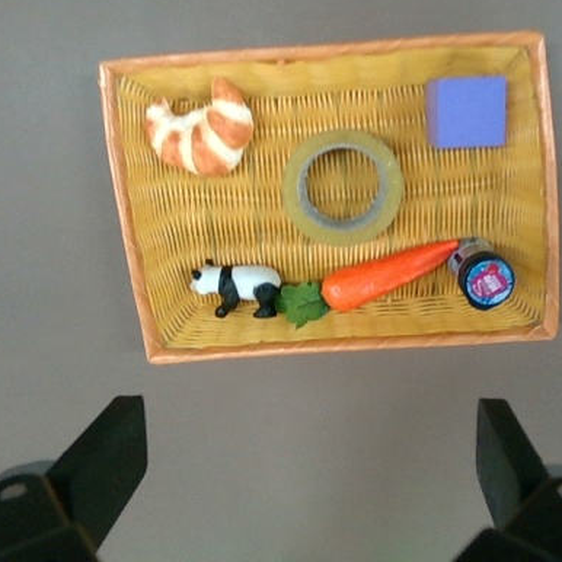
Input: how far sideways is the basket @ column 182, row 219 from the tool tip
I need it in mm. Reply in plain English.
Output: Relative to the jaws, the side-to-side position of the basket @ column 182, row 219 is 157 mm to the left.
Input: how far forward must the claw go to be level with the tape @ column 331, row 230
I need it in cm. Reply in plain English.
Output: Moving straight along its axis, the tool tip reaches the level of the tape @ column 331, row 230 after 37.2 cm.
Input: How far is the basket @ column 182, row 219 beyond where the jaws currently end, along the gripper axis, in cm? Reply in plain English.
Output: Only counting the approach direction, the basket @ column 182, row 219 is forward of the fingertip plane by 41.3 cm.
